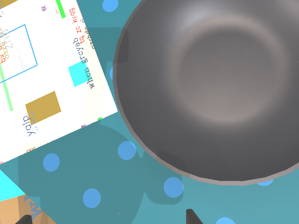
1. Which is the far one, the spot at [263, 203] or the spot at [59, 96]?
The spot at [59, 96]
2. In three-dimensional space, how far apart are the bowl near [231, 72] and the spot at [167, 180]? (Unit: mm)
106 mm
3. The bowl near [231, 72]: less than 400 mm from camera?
Yes
